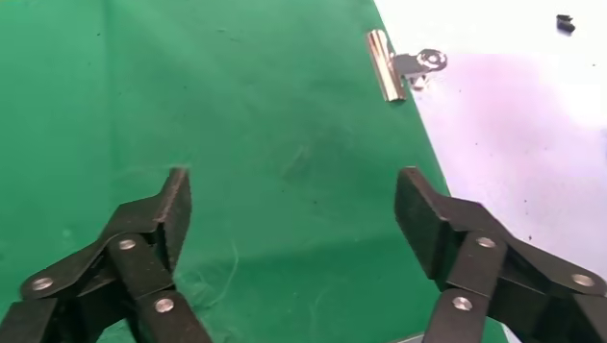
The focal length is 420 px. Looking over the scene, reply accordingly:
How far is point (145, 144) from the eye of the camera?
0.989ft

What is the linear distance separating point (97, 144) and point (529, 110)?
0.389 meters

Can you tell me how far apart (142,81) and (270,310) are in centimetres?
20.1

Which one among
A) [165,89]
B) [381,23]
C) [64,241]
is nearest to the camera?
[64,241]

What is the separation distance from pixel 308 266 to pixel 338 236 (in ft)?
0.105

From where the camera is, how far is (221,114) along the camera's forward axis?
1.070 ft

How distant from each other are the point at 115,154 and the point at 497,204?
306 mm

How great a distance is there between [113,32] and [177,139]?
117 millimetres

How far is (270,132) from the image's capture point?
32.9 cm

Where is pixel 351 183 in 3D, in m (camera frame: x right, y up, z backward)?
(0.036, -0.009, -0.328)

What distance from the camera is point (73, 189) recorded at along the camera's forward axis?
27.6 centimetres

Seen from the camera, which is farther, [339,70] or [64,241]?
[339,70]

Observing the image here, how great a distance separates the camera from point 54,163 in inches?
11.04

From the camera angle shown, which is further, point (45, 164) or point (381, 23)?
point (381, 23)

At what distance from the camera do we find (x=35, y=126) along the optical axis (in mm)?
289

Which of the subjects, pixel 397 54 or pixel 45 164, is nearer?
pixel 45 164

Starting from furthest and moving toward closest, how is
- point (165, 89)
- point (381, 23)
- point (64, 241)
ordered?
point (381, 23) > point (165, 89) > point (64, 241)

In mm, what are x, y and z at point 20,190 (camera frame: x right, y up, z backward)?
(-191, -13, -268)

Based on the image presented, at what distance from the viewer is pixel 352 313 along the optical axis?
0.287 metres

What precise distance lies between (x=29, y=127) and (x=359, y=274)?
25.9 cm

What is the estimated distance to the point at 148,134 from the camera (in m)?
0.306

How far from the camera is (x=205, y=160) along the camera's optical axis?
1.007 feet

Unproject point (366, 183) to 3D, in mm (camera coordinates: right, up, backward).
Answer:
(48, -10, -331)
